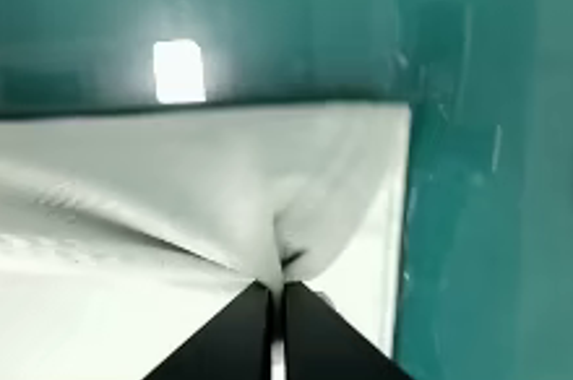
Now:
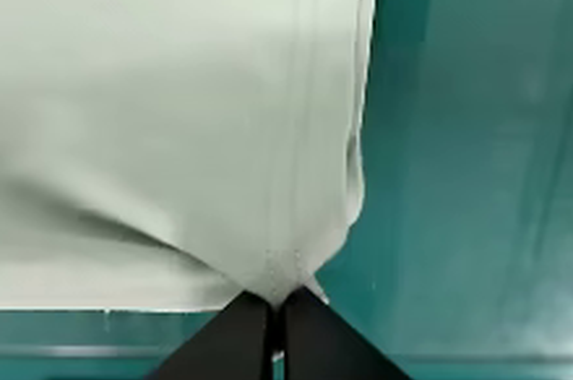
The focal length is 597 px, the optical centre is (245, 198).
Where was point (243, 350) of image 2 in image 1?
on the gripper
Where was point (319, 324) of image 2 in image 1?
on the gripper
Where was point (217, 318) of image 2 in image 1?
on the gripper
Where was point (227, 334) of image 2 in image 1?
on the gripper
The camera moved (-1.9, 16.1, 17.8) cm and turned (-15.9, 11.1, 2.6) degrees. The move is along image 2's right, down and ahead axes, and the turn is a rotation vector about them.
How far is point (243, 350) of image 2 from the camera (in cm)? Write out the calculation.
Match in image 1: it moves with the camera, so can't triangulate
Depth by eye ≈ 12.0 cm
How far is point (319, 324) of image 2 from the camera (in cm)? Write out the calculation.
Match in image 1: it moves with the camera, so can't triangulate
Depth by eye ≈ 13.1 cm
